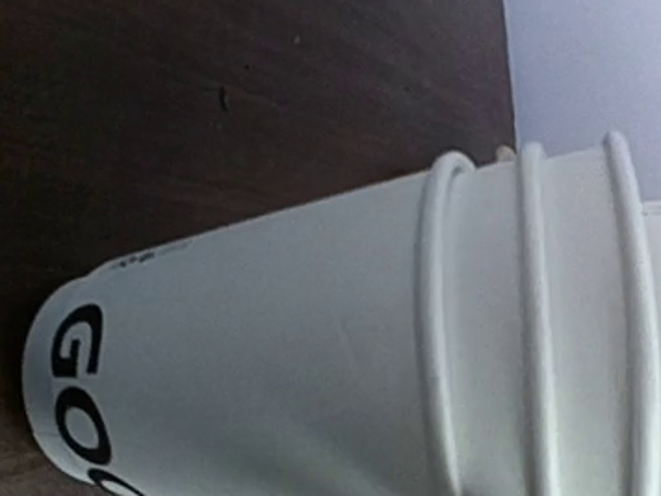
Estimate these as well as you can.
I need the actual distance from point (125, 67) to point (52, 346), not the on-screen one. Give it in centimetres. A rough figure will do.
10
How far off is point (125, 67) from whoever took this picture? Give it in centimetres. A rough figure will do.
19
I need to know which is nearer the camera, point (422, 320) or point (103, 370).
point (422, 320)
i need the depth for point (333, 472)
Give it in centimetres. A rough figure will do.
10
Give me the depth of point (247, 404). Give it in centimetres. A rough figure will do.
11
